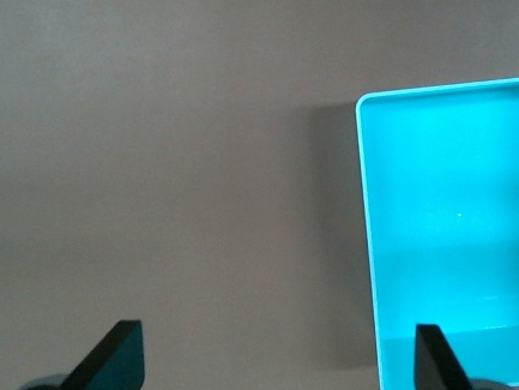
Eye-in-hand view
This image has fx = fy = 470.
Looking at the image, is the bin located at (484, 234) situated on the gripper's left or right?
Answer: right
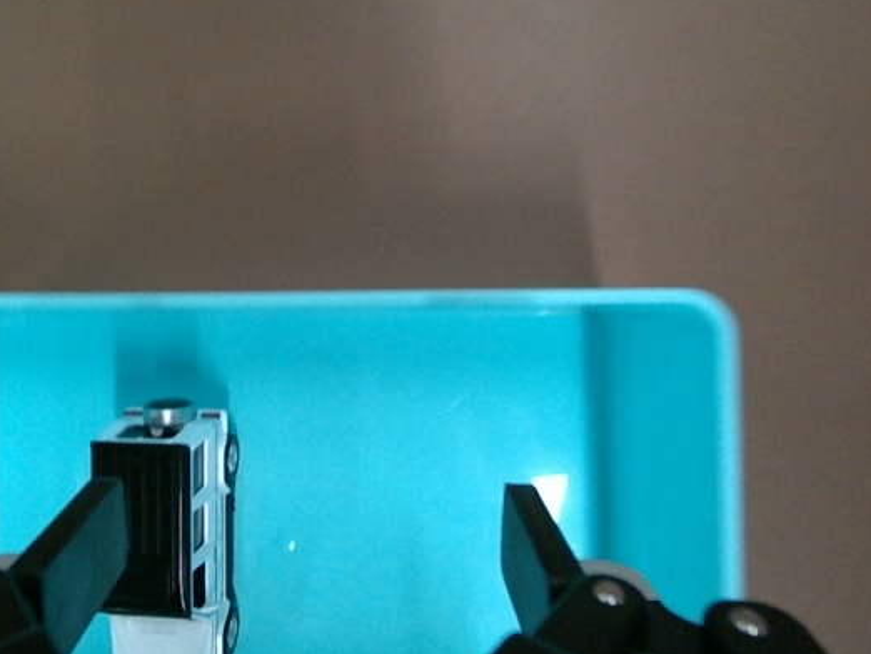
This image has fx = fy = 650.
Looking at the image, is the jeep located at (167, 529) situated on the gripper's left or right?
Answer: left
